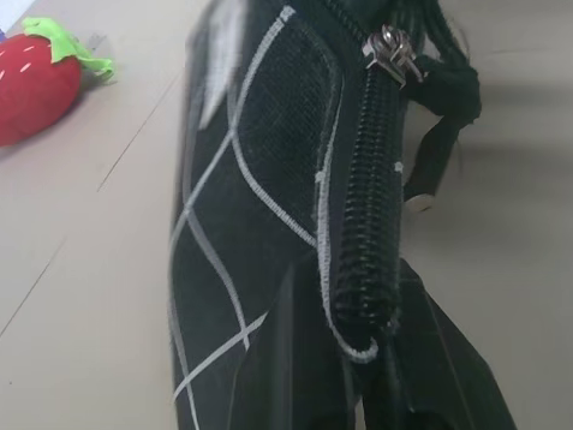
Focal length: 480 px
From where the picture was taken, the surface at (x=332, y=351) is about 0.063 m away.
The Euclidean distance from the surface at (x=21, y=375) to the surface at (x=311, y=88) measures 0.184 m.
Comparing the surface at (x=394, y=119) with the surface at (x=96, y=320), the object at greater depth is the surface at (x=96, y=320).
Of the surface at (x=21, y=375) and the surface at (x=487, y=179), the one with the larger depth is the surface at (x=21, y=375).
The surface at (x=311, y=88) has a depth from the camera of 0.100 m.
